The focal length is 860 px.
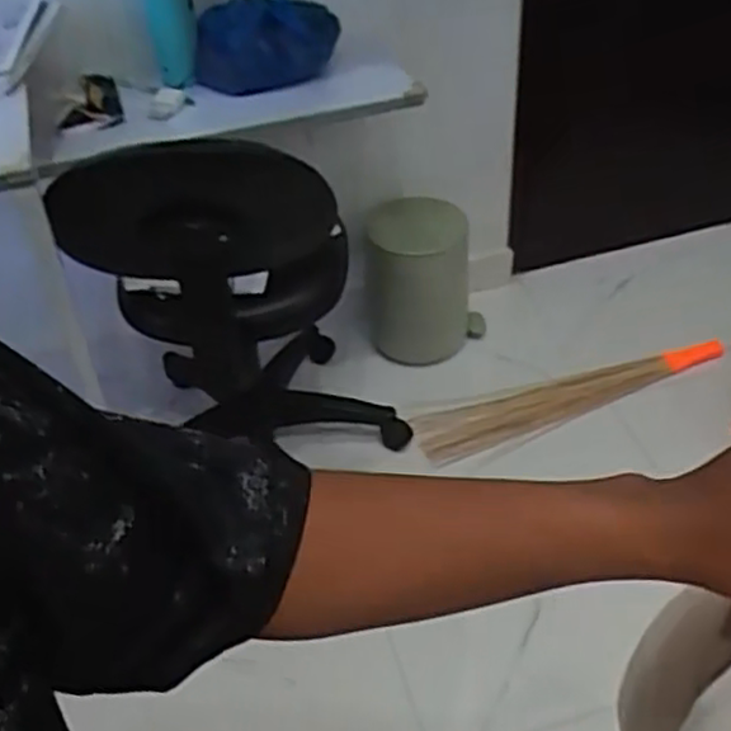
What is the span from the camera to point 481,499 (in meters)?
0.411

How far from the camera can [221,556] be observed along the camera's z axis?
1.152ft

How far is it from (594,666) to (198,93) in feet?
3.706

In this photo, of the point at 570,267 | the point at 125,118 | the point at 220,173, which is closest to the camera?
the point at 220,173

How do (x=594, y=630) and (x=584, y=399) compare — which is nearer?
(x=594, y=630)

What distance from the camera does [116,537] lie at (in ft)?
1.082

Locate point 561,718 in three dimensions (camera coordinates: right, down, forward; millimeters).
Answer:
(294, 529, 1300)

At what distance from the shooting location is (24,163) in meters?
1.015

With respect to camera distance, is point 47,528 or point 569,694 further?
point 569,694

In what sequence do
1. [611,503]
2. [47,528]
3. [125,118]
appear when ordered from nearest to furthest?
1. [47,528]
2. [611,503]
3. [125,118]

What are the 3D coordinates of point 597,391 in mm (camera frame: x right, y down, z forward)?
(493, 55, 1837)

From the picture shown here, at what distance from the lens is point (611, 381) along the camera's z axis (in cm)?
182.9

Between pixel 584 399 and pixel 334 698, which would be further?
pixel 584 399

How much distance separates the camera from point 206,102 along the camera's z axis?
147.1 cm

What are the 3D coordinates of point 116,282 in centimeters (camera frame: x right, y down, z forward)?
(-41.2, -13.7, 141.6)

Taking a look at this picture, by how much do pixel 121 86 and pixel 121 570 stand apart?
134.5 cm

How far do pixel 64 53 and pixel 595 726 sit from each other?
1.377 metres

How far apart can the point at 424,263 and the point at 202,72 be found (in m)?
0.581

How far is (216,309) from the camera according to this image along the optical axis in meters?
1.460

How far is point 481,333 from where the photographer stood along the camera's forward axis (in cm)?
193.0

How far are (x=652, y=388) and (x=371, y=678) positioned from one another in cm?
90.1

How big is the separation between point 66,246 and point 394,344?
884 millimetres

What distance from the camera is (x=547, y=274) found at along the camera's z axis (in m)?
2.188
